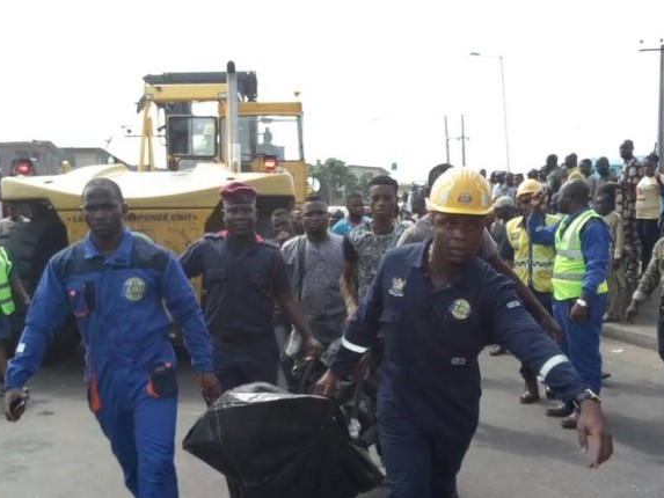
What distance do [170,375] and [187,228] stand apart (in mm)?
4620

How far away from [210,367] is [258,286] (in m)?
1.00

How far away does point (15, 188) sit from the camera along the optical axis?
30.2 ft

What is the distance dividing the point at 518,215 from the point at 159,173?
3.96m

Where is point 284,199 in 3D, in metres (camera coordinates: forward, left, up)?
(9.78, 0.49, 0.51)

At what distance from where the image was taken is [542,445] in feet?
22.1

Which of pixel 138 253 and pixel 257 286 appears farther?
pixel 257 286

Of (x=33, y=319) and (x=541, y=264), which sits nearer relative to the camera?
(x=33, y=319)

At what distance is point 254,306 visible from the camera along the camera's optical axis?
5.47 meters

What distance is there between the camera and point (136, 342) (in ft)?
14.4

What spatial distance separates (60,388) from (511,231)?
4536 mm

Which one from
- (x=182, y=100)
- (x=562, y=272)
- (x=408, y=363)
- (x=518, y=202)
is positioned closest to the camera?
(x=408, y=363)

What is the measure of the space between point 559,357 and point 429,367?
1.92 ft

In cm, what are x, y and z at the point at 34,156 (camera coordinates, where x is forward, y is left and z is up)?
(2841, 889, 275)

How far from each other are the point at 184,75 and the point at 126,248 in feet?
37.0

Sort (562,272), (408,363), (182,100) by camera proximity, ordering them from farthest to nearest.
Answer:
(182,100) → (562,272) → (408,363)

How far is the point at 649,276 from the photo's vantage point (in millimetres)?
7566

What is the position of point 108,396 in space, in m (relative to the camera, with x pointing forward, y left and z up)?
(4.38, 1.03, -0.68)

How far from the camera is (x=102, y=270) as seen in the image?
4.43m

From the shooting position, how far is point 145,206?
8.83 metres

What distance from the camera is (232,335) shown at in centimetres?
545

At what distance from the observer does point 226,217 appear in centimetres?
556

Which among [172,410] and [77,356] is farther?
[77,356]
